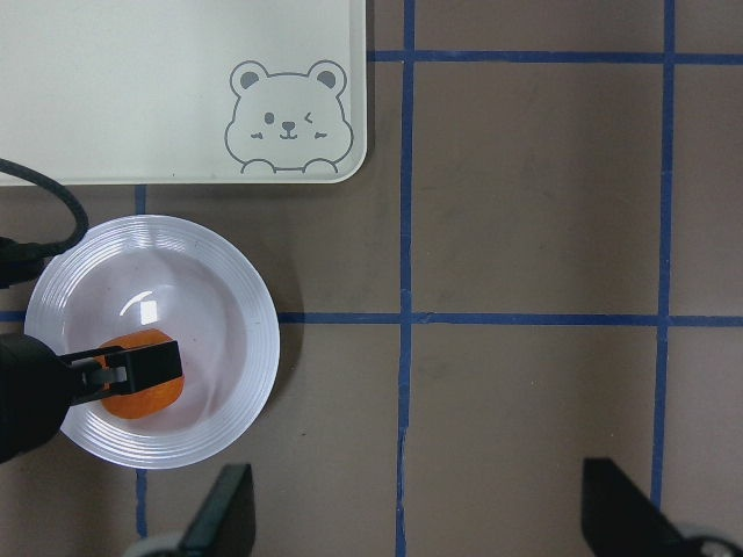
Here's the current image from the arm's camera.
To bring the plate located at (148, 272) to the middle of the view, should the image content be dragged left or right?

right

Hit the plate located at (148, 272) from its right side, as seen in the image: would it move toward the picture's middle?

no

